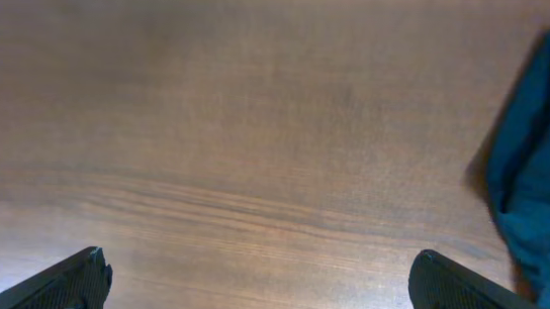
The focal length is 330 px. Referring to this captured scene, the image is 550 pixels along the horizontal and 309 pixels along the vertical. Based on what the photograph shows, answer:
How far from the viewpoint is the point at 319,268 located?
13.52 inches

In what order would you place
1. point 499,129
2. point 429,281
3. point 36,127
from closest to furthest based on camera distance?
point 429,281
point 499,129
point 36,127

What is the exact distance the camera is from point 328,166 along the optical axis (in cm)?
36.0

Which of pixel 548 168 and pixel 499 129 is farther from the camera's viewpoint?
pixel 499 129

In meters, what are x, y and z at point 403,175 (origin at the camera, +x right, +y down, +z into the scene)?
(0.136, 0.022, 0.355)

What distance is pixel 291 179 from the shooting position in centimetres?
35.9

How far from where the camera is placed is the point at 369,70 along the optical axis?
1.235 feet

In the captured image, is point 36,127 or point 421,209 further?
point 36,127

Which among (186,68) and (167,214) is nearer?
(167,214)

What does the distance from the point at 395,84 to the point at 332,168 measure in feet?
0.393

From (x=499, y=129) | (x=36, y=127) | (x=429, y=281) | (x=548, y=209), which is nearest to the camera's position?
(x=429, y=281)

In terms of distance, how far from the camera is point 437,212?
347 millimetres

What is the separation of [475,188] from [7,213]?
52.2 cm

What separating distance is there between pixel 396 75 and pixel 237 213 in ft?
0.775

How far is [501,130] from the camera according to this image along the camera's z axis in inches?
13.75

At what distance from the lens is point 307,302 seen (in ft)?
1.111

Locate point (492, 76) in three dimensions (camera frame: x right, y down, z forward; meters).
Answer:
(0.240, -0.087, 0.369)

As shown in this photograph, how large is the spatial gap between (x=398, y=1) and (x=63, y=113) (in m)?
0.426

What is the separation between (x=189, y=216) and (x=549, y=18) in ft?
1.509

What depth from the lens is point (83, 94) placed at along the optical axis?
38.8cm

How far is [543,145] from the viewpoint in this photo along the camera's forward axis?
1.081 ft

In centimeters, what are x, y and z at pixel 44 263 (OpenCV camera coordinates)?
(-25.8, 12.2, 35.6)

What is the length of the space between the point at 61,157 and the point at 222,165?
0.644 ft
